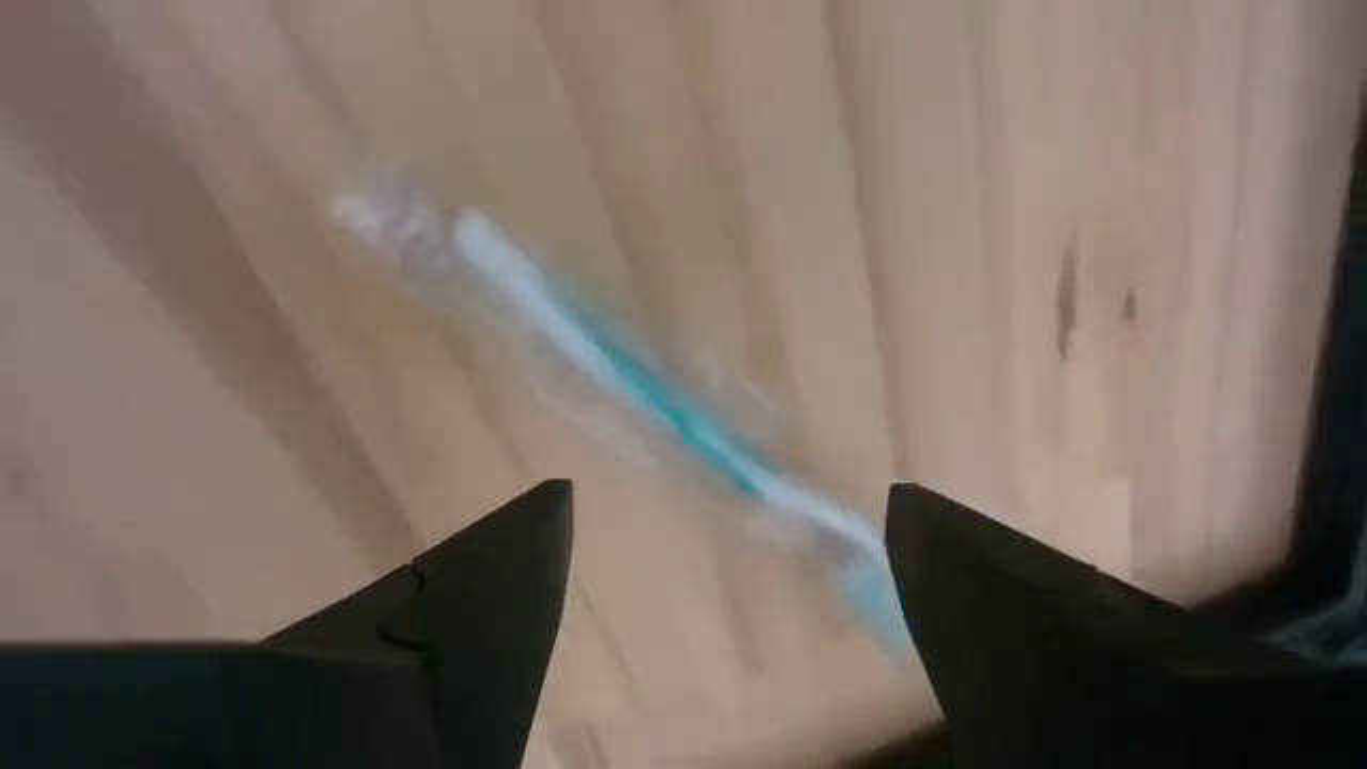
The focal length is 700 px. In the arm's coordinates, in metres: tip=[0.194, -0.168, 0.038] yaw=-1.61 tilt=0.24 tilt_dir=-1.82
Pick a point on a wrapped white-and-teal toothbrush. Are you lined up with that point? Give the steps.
Wrapped white-and-teal toothbrush: pixel (620, 385)
Going straight down, the gripper lands at: (670, 378)
Error right in the picture ≈ -0.011 m
Error up in the picture ≈ 0.001 m
Picture right, in the arm's axes = (cos(yaw), sin(yaw)) = (cos(-1.61), sin(-1.61)) = (-0.039, -0.999)
Picture up, in the arm's axes = (-sin(yaw), cos(yaw)) = (0.999, -0.039)
Move = error right × picture right + error up × picture up = -0.011 × (-0.039, -0.999) + 0.001 × (0.999, -0.039) = (0.001, 0.011) m
Target = tip + move = (0.194, -0.168) + (0.001, 0.011) = (0.195, -0.157) m
Length of the move = √(0.001² + 0.011²) = 0.011 m
Lined up (within 0.02 m)? 0.011 < 0.02, so yes
